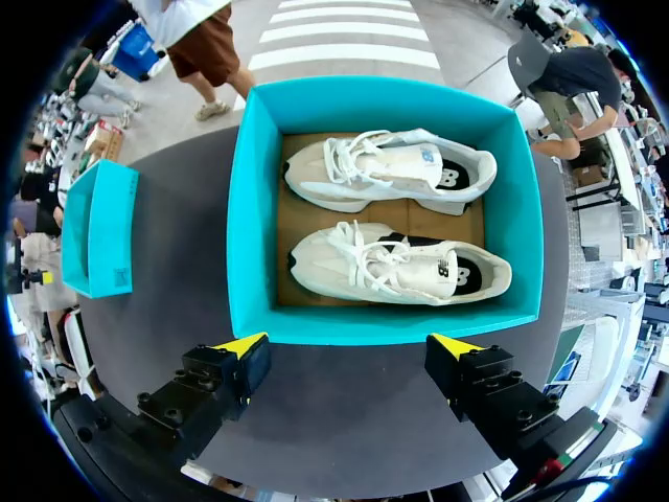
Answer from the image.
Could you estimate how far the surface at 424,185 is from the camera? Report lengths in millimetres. about 220 millimetres
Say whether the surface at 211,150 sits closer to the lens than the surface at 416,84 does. nope
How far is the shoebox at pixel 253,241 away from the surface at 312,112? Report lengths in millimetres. about 201 millimetres
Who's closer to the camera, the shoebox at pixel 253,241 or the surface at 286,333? the surface at 286,333
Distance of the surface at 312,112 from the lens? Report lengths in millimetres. about 266 millimetres
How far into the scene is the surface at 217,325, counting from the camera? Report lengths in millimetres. about 338 millimetres
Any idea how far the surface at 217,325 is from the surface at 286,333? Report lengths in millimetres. about 223 millimetres
